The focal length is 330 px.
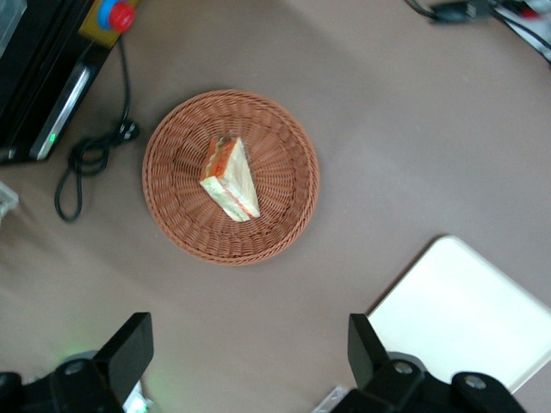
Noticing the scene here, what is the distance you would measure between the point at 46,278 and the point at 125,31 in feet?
1.592

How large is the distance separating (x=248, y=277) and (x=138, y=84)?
1.314ft

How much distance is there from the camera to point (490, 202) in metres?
0.625

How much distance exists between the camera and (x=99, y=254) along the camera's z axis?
64.1 centimetres

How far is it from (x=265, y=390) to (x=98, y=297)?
15.71 inches

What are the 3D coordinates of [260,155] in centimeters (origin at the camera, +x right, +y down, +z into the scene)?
(-3.0, -9.7, 58.2)

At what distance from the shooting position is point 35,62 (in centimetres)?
43.6

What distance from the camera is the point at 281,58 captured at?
561 millimetres

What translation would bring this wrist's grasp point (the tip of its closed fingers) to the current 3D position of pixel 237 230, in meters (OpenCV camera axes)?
(-0.063, -0.017, 0.453)

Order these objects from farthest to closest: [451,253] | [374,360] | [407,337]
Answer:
[407,337], [451,253], [374,360]

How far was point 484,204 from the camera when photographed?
0.626 metres

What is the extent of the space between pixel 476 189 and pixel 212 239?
49.8cm

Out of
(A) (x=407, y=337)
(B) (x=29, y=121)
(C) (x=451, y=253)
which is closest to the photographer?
(B) (x=29, y=121)

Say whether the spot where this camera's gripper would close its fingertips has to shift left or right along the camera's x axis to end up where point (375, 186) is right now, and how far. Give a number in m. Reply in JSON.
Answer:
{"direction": "right", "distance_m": 0.193}

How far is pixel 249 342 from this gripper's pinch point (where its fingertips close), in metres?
0.572

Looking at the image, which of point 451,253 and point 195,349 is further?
point 195,349

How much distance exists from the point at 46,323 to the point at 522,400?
102.3 centimetres

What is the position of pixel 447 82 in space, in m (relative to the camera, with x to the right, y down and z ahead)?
(0.293, -0.223, 0.573)

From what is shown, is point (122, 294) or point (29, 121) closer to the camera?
point (29, 121)

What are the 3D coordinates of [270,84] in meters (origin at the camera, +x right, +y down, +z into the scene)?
(-0.012, -0.216, 0.571)

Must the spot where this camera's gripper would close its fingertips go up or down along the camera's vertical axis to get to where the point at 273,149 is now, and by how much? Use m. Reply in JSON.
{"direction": "up", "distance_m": 0.160}

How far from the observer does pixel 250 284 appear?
0.660 m

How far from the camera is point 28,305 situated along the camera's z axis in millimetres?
663

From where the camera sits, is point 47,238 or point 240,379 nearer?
point 47,238

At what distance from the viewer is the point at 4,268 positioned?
644 mm

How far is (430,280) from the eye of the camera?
2.160 feet

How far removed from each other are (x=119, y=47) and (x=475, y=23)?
593mm
